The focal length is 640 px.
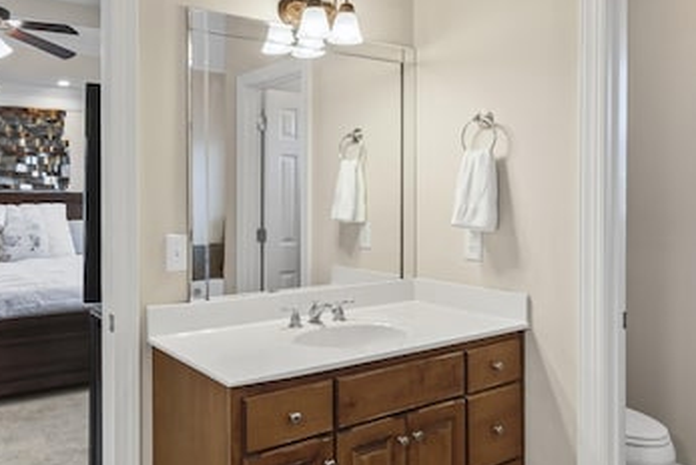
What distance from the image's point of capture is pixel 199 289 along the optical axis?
2.27 meters

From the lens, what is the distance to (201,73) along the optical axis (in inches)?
87.3

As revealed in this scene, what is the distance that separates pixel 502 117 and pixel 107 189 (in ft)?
5.00

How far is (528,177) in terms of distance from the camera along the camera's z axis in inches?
99.8

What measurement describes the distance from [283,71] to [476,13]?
82 centimetres

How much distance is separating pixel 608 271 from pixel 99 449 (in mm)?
2024

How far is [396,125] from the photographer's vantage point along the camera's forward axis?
290 centimetres

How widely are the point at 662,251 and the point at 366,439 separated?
6.64 feet

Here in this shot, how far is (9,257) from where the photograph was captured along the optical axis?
5378 mm

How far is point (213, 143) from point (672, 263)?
230cm

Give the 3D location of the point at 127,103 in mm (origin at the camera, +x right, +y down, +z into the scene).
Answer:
(-725, -425, 2006)

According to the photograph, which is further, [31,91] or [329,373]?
[31,91]

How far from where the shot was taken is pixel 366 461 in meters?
2.06

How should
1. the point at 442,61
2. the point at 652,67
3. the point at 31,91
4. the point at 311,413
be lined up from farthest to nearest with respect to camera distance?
the point at 31,91 > the point at 652,67 > the point at 442,61 > the point at 311,413

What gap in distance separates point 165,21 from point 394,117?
116 centimetres

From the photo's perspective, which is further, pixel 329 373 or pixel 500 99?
pixel 500 99

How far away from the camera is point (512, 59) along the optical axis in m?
2.54

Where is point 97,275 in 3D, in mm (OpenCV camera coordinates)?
(-984, 171, 2432)

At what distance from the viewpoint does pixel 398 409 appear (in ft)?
7.07

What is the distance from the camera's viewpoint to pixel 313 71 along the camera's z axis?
2603 mm

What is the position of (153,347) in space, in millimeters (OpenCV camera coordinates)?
(-654, 384, 2125)

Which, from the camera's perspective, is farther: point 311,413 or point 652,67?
point 652,67

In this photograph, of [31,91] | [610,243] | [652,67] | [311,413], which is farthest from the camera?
[31,91]
